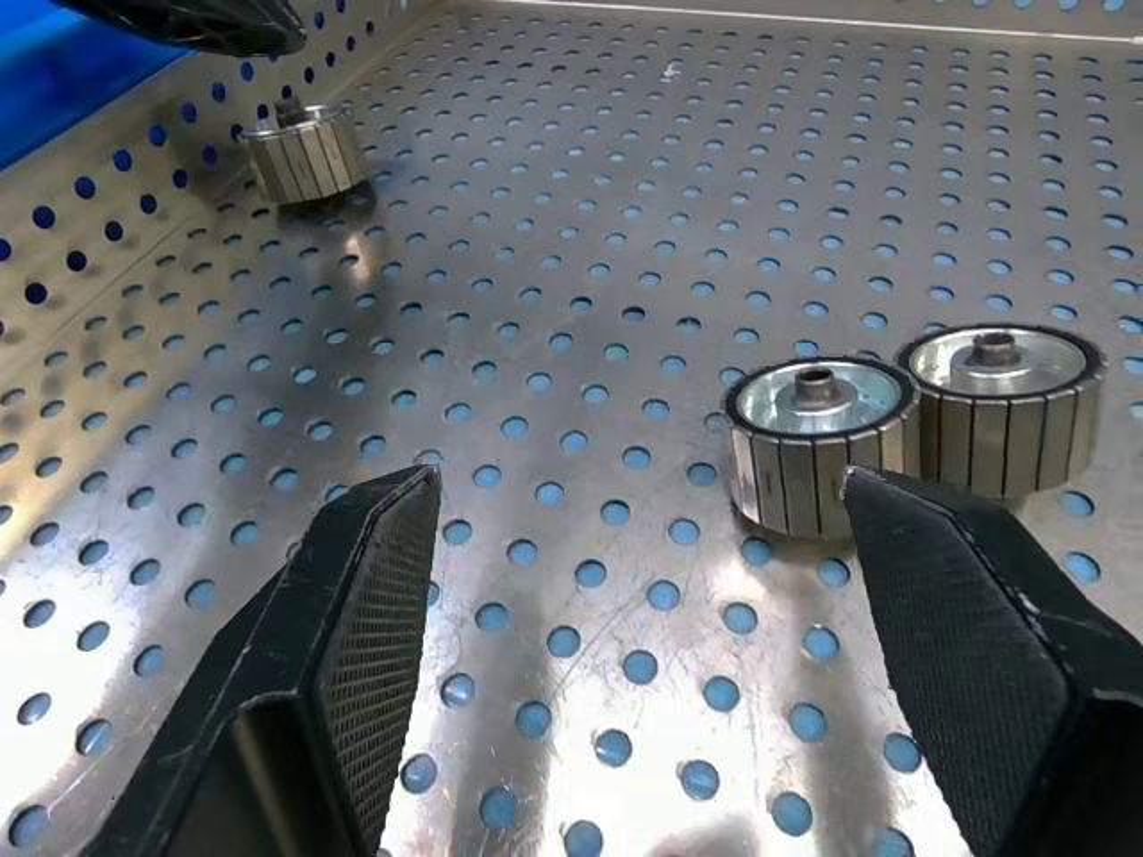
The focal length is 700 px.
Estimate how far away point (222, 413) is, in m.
0.184
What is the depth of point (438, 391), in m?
0.182
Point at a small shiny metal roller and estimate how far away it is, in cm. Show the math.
Position in the image: (308, 159)
Edge pixels: (252, 163), (356, 134)
Size in pixels = sqrt((356 - 252)**2 + (163 - 134)**2) = 108 px
True size ~ 3.6 cm
Depth = focal length * true size / size in pixels = 700 * 3.6 / 108 = 23.3 cm
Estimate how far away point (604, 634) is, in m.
0.136
